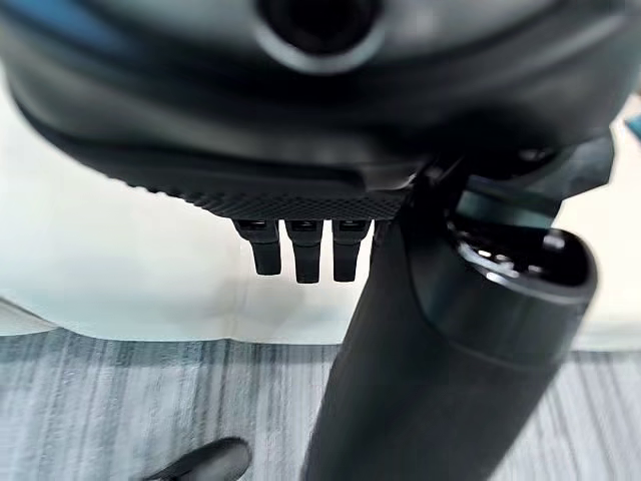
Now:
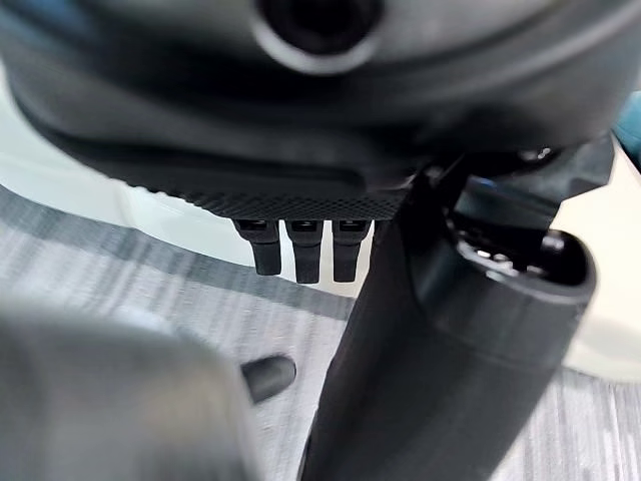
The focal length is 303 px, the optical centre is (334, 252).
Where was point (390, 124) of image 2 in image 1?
on the gripper
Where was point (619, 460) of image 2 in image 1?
out of view
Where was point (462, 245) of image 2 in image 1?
on the gripper
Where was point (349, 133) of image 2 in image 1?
on the gripper
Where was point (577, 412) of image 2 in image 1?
[624, 384]
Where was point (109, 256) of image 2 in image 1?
[193, 360]
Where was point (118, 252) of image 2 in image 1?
[200, 353]
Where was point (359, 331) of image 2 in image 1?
on the gripper
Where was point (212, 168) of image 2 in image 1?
on the gripper
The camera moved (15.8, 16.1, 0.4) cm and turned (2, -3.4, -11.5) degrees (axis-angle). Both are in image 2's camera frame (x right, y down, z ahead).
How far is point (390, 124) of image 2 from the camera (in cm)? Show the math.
In image 1: it moves with the camera, so can't triangulate
Estimated depth ≈ 5.4 cm
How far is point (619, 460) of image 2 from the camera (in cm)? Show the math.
In image 1: out of view, so can't triangulate
Estimated depth ≈ 85.3 cm
